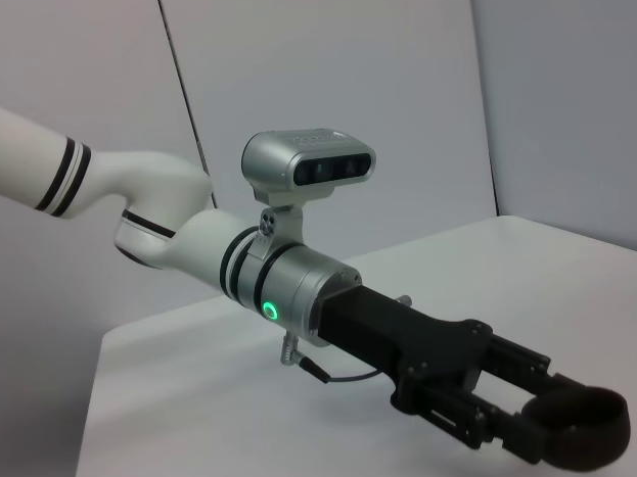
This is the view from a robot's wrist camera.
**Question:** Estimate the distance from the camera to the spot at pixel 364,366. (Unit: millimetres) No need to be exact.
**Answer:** Approximately 562 millimeters.

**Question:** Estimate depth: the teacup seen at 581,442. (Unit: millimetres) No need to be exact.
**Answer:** Approximately 311 millimeters.

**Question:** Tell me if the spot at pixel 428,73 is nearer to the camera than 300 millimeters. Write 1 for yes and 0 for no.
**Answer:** 0

